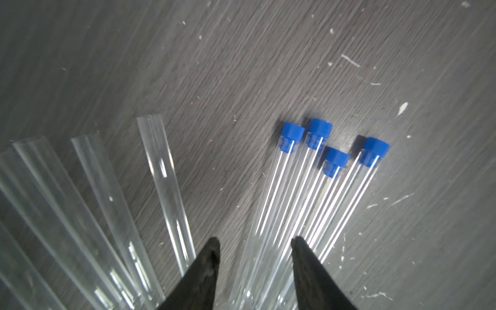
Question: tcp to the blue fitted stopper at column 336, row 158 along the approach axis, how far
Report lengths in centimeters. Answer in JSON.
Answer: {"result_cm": 5.3}

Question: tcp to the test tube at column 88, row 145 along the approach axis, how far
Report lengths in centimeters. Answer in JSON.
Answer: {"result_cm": 5.7}

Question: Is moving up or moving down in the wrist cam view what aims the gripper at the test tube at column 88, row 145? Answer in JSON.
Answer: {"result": "up"}

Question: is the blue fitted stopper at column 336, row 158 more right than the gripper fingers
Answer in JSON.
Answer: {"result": true}

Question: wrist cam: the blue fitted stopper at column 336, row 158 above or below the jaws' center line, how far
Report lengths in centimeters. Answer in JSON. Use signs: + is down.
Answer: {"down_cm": -2.4}

